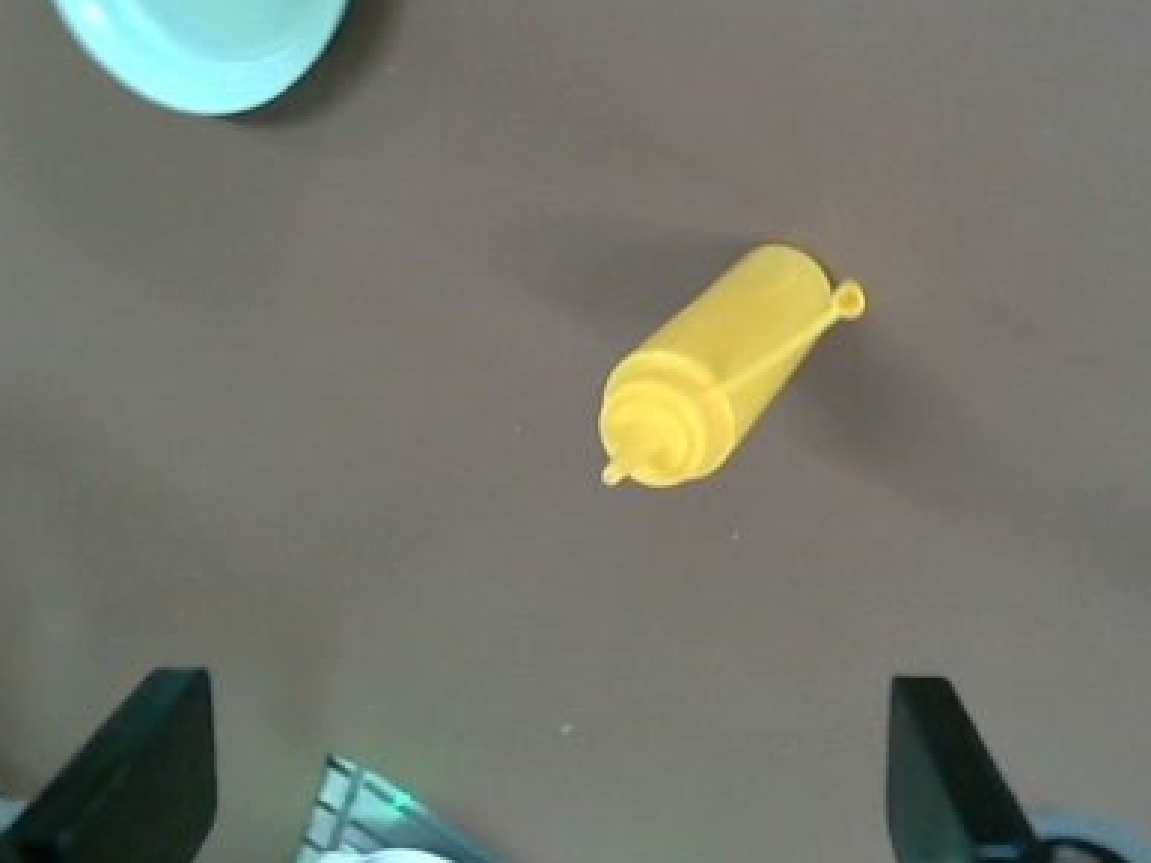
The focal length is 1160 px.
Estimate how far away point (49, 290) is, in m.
0.689
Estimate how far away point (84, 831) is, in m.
0.114
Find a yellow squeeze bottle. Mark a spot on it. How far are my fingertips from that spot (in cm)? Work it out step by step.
Where the fingertips would meet: at (562, 700), depth ≈ 16.4 cm
Yellow squeeze bottle: at (694, 388), depth ≈ 37.2 cm
Ahead = object depth − fingertip depth = 37.2 − 16.4 = 20.8 cm
Right of the fingertips ≈ 2.9 cm
Down from the fingertips ≈ -2.5 cm
Straight-line distance = √(ahead² + right² + down²) = √(20.8² + 2.9² + (-2.5)²) = 21.1 cm
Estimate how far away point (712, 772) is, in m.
0.604
